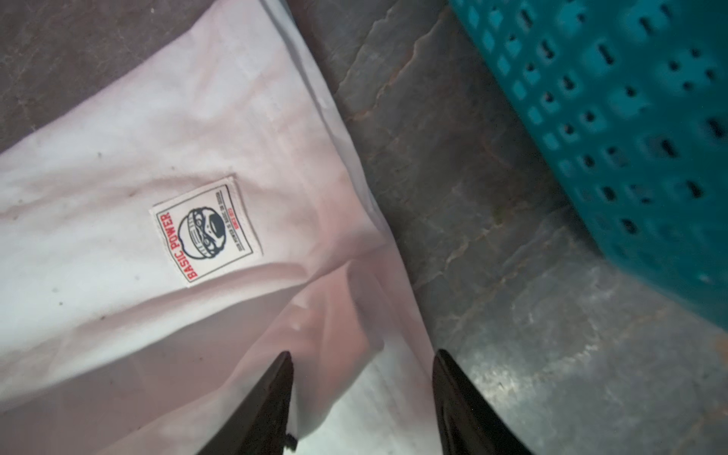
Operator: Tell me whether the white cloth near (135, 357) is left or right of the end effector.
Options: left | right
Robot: left
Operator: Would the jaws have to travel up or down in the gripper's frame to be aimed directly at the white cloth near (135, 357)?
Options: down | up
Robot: down
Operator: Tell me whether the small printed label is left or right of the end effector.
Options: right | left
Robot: left
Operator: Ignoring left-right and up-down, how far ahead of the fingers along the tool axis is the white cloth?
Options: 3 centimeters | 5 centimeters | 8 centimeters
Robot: 3 centimeters
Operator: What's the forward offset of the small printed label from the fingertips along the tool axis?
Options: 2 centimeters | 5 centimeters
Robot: 5 centimeters
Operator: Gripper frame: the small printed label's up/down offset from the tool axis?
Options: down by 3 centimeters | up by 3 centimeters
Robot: up by 3 centimeters
